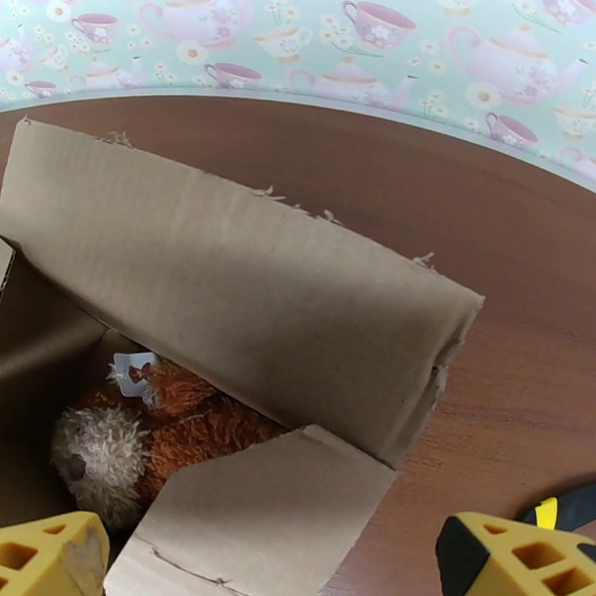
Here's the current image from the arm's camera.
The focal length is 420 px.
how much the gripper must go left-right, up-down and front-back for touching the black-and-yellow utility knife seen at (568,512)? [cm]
Right by 22.6 cm, down by 15.2 cm and forward by 8.5 cm
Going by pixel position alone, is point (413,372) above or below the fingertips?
Above
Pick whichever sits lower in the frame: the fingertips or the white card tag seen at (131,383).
The fingertips
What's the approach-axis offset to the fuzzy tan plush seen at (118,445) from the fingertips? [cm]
Approximately 10.4 cm
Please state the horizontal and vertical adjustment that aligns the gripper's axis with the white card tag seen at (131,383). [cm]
Left by 9.6 cm and down by 6.1 cm
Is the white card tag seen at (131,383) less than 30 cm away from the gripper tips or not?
Yes
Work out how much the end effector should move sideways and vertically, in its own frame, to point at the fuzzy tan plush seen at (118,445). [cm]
Left by 9.4 cm and down by 7.4 cm
